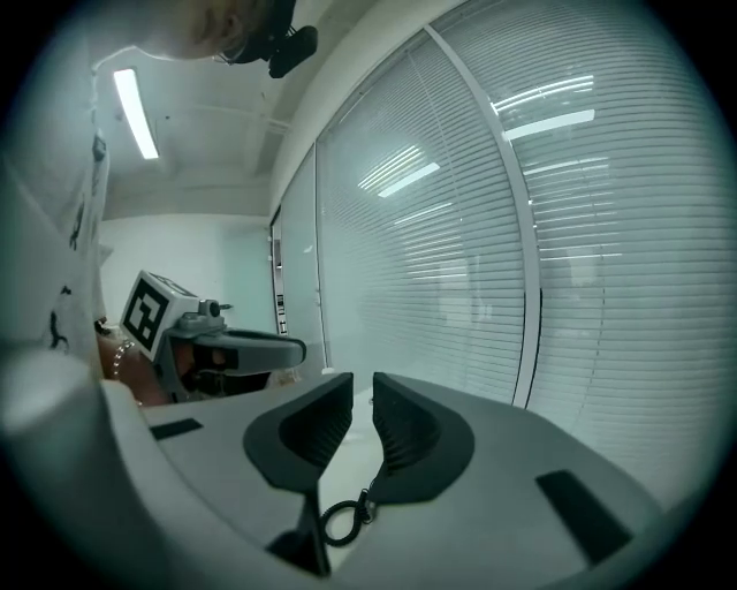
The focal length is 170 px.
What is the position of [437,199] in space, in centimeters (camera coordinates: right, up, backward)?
(20.9, 28.2, -48.3)

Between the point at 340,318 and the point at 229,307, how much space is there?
87.10 inches

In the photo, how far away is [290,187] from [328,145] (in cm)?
85.3

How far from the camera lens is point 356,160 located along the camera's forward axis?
2.508ft

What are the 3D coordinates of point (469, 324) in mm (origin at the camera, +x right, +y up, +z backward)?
(278, -93, -442)

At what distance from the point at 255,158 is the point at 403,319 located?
336.0 cm

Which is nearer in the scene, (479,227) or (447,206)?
(479,227)

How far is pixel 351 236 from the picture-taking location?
2.703 feet

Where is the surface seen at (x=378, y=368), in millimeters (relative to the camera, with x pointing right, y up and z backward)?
(39, -338, -727)

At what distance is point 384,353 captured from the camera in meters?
0.70

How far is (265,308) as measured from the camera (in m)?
2.51

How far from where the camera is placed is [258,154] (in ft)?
6.80

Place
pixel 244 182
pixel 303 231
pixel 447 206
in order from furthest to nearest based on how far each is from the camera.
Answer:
pixel 244 182
pixel 303 231
pixel 447 206

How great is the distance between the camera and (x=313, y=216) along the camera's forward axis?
1139 mm

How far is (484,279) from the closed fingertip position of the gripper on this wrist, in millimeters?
434

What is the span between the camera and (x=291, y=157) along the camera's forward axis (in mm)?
1552

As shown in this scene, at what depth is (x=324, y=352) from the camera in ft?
3.61

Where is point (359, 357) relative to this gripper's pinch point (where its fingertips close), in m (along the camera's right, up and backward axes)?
(-0.039, -0.275, -0.716)

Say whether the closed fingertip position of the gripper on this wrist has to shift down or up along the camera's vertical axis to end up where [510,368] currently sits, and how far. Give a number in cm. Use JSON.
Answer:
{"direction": "down", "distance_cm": 14.4}

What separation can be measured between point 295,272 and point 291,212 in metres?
0.62

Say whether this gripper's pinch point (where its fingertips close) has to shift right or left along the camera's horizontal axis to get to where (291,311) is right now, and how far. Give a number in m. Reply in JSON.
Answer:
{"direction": "left", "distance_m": 0.759}

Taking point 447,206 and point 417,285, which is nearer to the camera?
point 447,206

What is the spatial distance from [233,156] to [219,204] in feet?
2.62

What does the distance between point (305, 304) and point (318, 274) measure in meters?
0.33

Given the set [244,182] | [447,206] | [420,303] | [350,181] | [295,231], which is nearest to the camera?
[447,206]

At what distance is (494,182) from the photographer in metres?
0.34
